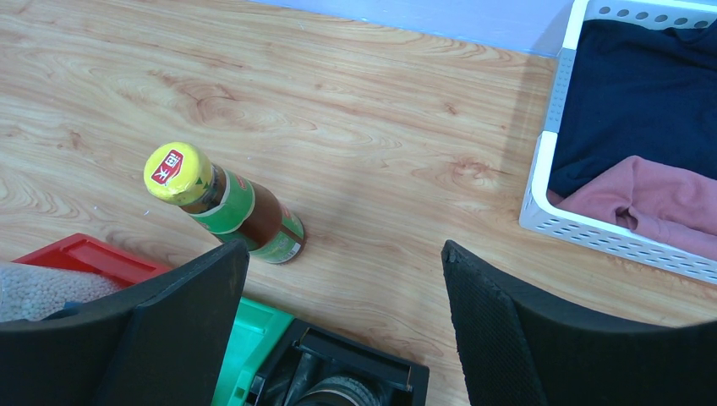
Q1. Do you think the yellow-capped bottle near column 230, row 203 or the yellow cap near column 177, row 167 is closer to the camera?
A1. yellow cap

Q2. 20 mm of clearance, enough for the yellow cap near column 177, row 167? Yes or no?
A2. no

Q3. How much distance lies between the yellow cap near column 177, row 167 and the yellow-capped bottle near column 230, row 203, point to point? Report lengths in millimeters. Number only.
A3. 42

